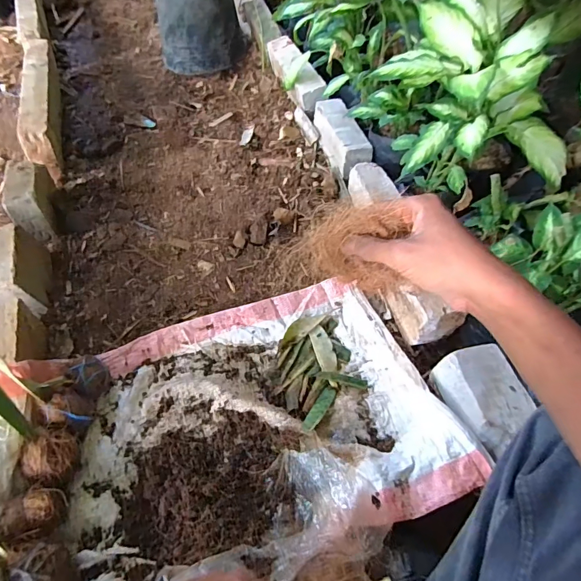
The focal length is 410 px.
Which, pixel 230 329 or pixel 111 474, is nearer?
pixel 111 474

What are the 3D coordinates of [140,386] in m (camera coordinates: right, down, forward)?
(-0.301, 0.194, 0.796)

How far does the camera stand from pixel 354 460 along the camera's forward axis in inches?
28.15

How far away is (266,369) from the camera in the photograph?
2.760 ft

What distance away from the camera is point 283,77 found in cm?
134.3

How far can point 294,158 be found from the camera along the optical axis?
121.5 cm

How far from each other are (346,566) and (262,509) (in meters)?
0.15

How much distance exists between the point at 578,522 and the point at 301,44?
1432 mm

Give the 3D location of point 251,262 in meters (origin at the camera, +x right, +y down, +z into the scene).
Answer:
(-0.099, -0.069, 1.017)

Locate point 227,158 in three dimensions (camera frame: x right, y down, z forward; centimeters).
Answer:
(-19.7, -41.3, 125.9)

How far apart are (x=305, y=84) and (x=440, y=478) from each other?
1.09 metres

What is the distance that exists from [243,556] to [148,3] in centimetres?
222.0

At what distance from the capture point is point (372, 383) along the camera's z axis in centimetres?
82.4

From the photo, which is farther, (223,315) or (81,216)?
(81,216)

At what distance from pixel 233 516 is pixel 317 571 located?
0.483 feet

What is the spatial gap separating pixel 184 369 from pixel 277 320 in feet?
0.75

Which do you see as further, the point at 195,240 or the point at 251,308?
the point at 195,240

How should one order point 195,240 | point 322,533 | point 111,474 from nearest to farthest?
1. point 322,533
2. point 111,474
3. point 195,240

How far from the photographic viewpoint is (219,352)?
863 mm

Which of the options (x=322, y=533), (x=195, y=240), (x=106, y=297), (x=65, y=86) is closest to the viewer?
(x=322, y=533)

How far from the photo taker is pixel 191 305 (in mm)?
937

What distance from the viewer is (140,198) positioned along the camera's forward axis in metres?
1.15

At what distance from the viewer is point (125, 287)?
95.9cm
